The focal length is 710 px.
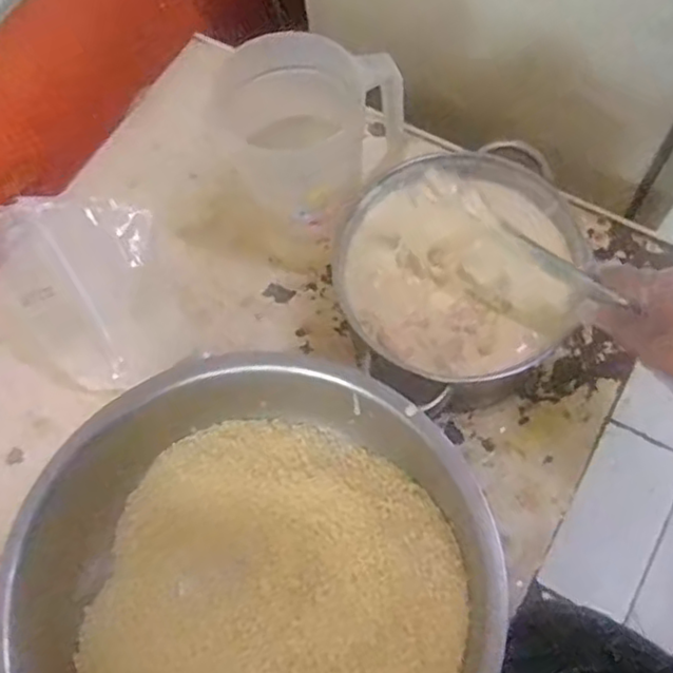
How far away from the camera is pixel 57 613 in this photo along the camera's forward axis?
2.021 feet

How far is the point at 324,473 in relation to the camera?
2.204ft

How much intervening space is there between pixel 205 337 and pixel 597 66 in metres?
0.513

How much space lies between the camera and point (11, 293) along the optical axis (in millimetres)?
644

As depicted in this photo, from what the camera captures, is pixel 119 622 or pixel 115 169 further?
pixel 115 169

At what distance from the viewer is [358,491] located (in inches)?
25.90

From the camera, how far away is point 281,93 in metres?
0.677

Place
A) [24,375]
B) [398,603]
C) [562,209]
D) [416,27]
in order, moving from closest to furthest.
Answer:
[398,603], [562,209], [24,375], [416,27]

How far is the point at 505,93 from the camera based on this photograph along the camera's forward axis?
86.0cm

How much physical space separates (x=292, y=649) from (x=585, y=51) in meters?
0.667

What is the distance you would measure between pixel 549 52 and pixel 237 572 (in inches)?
25.17

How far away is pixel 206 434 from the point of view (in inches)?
26.85

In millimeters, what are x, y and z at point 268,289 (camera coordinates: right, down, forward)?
(-76, -51, 799)

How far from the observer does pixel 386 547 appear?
61.4cm

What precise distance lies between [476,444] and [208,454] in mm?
267

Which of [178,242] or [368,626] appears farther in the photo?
[178,242]

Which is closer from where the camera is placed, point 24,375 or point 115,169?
point 24,375

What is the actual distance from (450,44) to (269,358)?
1.536 feet

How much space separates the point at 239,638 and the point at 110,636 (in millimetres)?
114

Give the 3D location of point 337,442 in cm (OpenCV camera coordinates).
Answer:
(0.1, 10.4, 68.5)

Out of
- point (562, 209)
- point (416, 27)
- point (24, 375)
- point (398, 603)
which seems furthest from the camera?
point (416, 27)

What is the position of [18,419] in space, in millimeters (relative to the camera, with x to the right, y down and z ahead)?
(-333, 88, 753)

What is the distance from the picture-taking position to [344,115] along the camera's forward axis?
0.673 m
